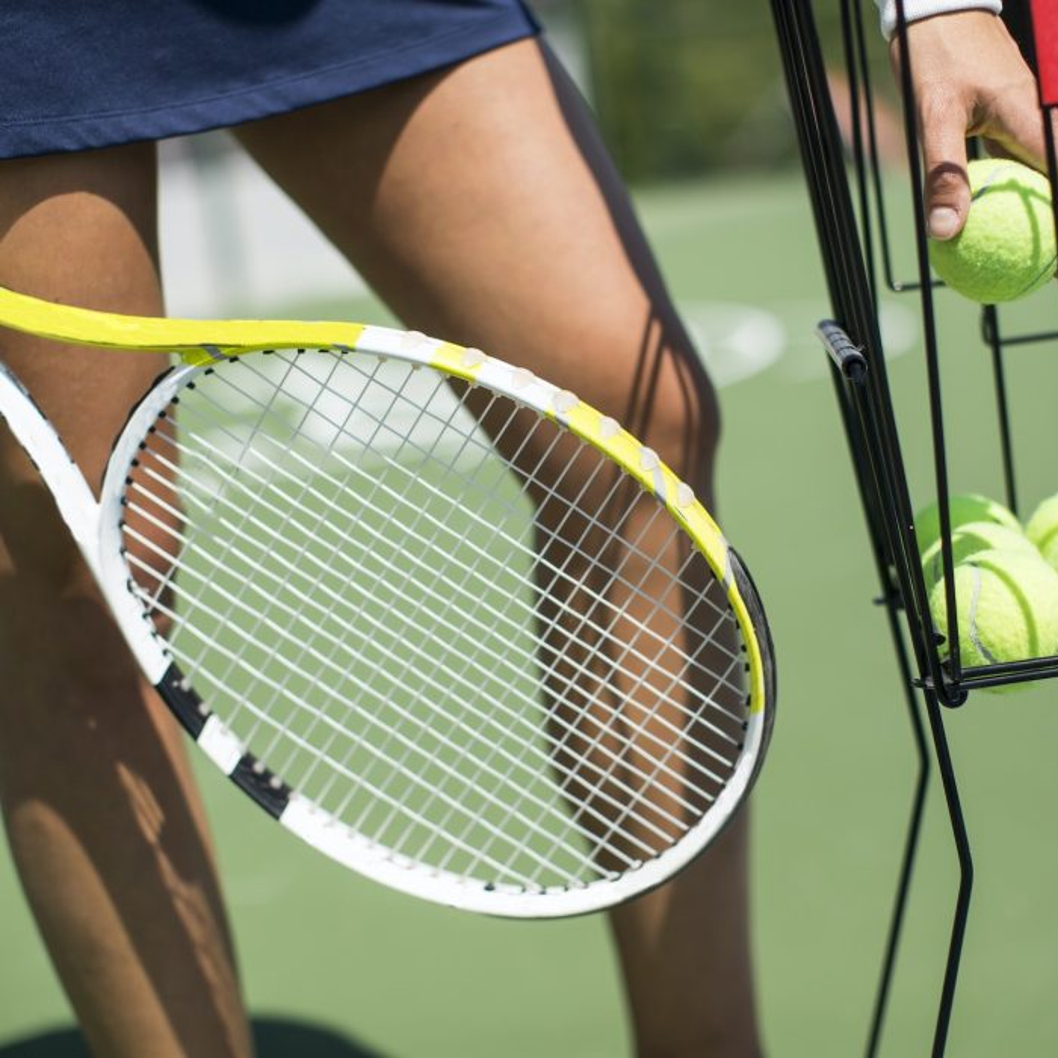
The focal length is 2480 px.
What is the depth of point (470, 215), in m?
1.293
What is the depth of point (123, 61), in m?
1.242
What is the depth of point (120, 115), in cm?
124.3
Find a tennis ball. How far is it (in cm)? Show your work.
Position in the image: (1001, 235)
Edges: (980, 303), (1023, 165)
Size in pixels = √((1023 − 980)² + (303 − 165)²) = 145 px
Real size ≈ 6.6 cm
Distance = focal length × real size / size in pixels = 2480 × 6.6 / 145 = 112.9 cm
